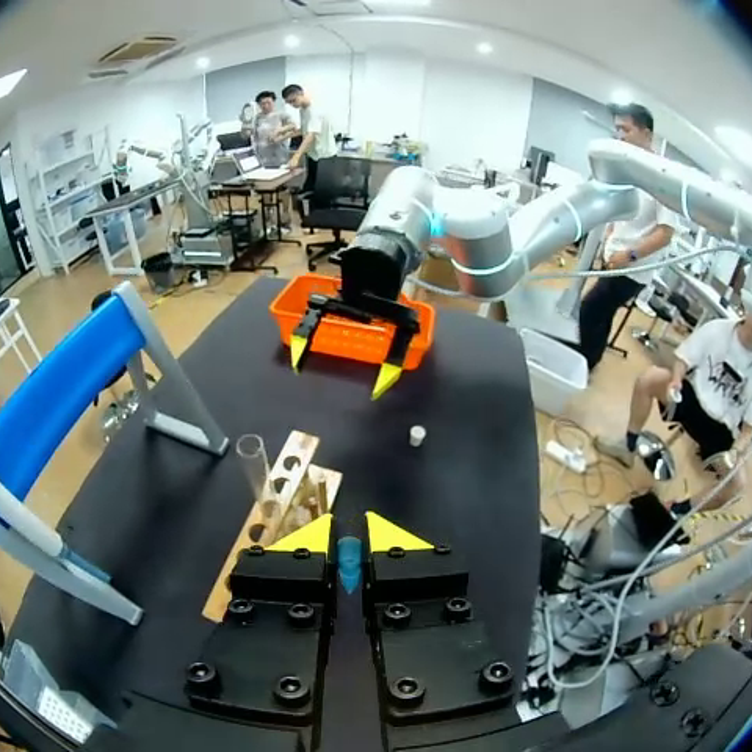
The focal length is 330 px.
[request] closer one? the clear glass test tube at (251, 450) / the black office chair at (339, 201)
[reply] the clear glass test tube
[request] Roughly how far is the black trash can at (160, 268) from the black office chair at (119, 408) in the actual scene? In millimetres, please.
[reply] 1346 millimeters
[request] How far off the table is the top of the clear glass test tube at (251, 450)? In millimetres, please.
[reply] 208 millimeters
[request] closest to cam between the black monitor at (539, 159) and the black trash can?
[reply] the black trash can
